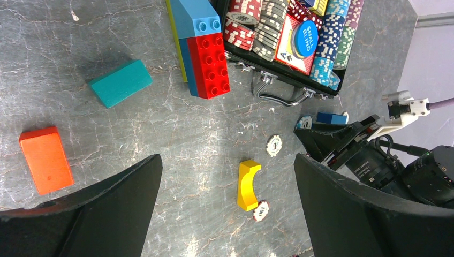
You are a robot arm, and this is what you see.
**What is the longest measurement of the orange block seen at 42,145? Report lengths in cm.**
5.4

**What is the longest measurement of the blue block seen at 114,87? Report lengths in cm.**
5.0

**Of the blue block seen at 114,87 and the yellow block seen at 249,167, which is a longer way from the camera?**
yellow block

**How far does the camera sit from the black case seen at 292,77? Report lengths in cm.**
35.6

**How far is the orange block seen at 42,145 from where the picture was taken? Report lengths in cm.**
18.6

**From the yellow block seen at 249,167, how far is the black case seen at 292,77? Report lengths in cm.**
15.3

